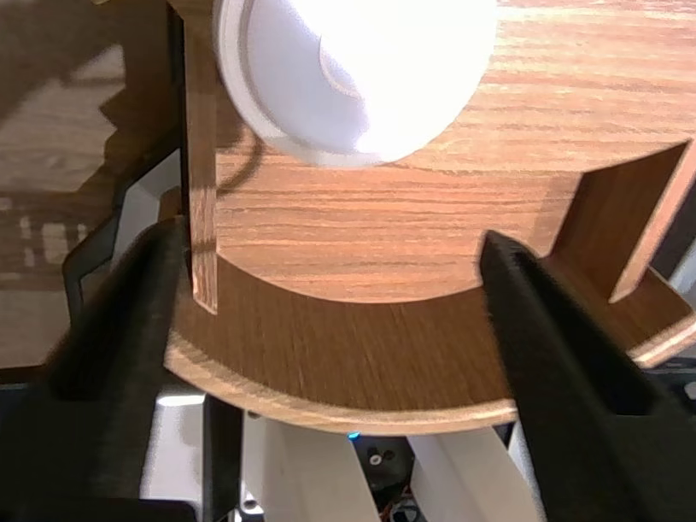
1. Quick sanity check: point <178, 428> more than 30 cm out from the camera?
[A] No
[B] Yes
[B]
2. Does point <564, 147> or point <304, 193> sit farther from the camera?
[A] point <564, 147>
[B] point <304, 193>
[B]
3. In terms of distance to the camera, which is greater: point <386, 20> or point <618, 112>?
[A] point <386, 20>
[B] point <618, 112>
[B]
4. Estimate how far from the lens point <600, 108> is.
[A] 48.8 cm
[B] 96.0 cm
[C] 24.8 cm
[C]
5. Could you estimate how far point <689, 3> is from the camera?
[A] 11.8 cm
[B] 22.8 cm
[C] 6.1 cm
[B]
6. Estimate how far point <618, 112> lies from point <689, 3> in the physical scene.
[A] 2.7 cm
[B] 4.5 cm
[B]
